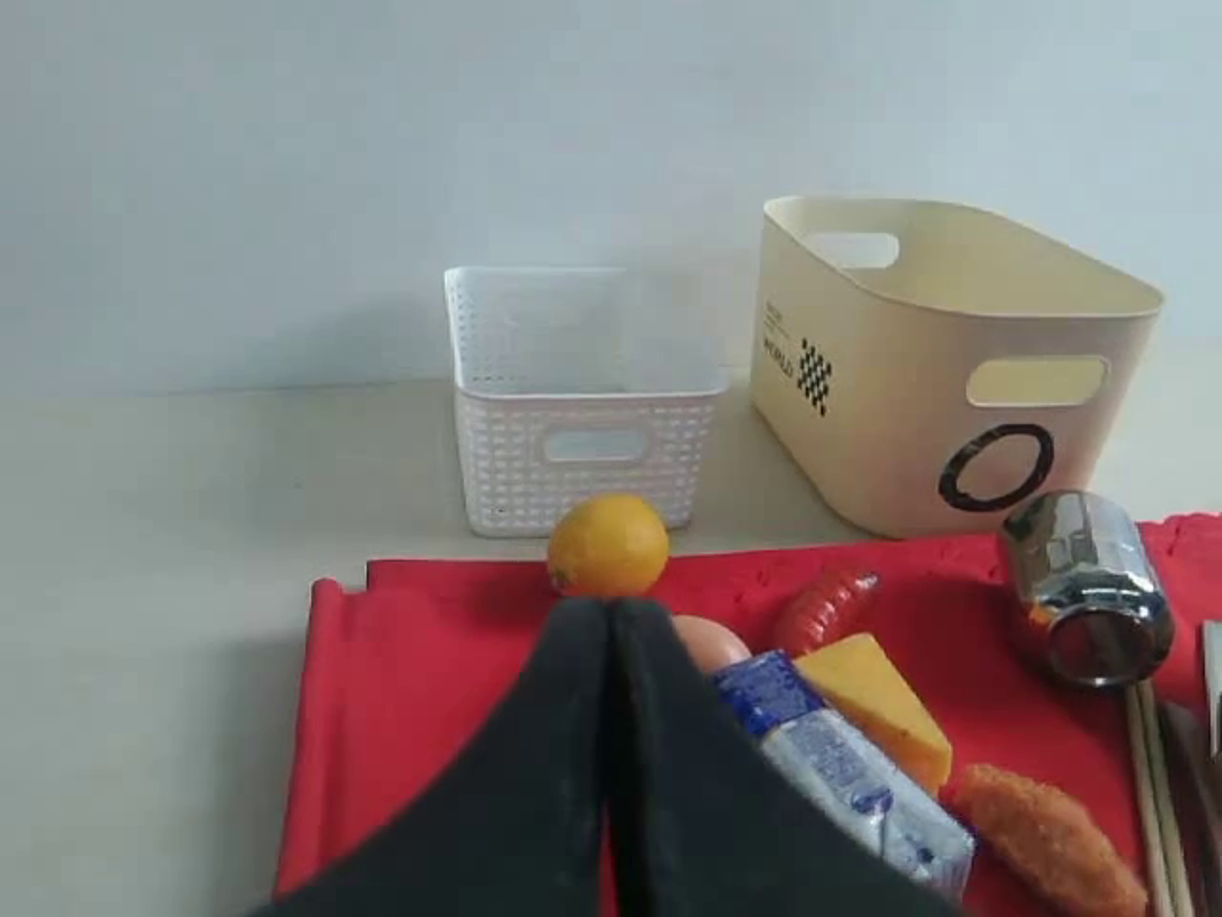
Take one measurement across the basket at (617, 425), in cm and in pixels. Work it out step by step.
True size ≈ 15.4 cm
Edge pixels: (455, 404), (723, 386)
Size in the image = √((723 − 455)² + (404 − 386)²) = 269 px
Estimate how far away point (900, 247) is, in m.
0.709
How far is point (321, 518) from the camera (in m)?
0.522
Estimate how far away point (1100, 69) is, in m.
0.732
